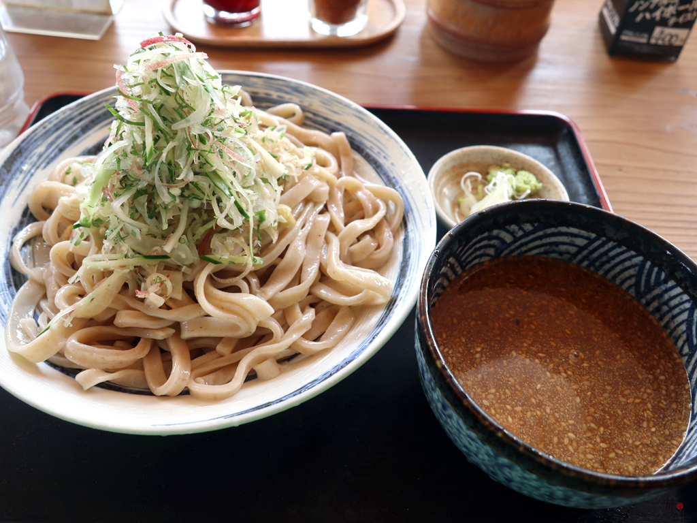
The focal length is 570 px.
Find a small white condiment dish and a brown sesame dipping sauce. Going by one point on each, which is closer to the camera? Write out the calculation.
Small white condiment dish: at (480, 165), depth ≈ 38.8 cm
Brown sesame dipping sauce: at (566, 362), depth ≈ 24.6 cm
Compare the depths: 24.6 < 38.8
Closer to the camera: brown sesame dipping sauce
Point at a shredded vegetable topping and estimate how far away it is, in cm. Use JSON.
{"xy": [182, 167], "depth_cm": 26.1}
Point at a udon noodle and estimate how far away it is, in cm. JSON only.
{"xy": [206, 291], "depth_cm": 28.0}
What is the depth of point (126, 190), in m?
0.27
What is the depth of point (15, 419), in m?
0.27
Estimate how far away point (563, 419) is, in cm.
23.1
